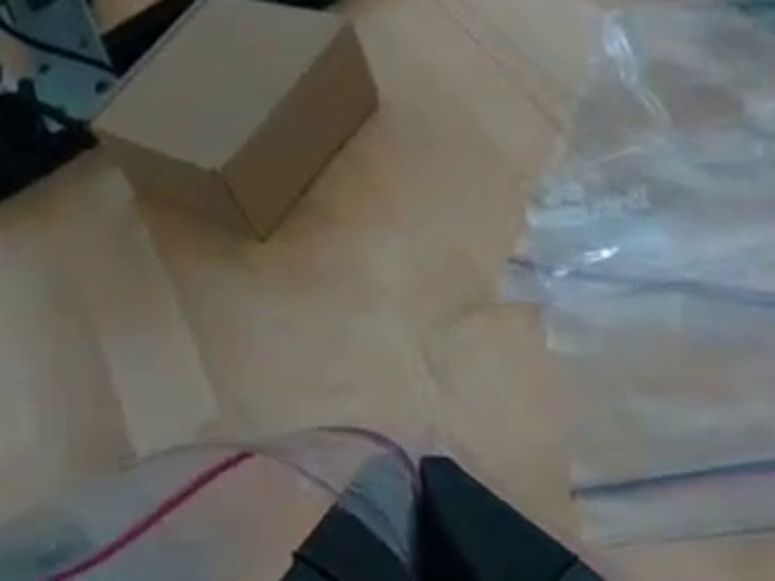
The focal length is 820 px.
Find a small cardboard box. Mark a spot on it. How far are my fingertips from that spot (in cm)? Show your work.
Where the fingertips would meet: pixel (405, 491), depth ~ 10.9 cm
Small cardboard box: pixel (243, 104), depth ~ 38.8 cm
Forward = object depth - fingertip depth = 38.8 - 10.9 = 27.9 cm
Right of the fingertips ~ -4.9 cm
Down from the fingertips ~ -13.5 cm
Distance = sqrt(forward**2 + right**2 + down**2) = sqrt(27.9**2 + (-4.9)**2 + (-13.5)**2) = 31.4 cm
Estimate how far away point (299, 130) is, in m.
0.40
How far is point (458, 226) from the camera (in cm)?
37.2
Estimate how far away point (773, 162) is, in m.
0.33
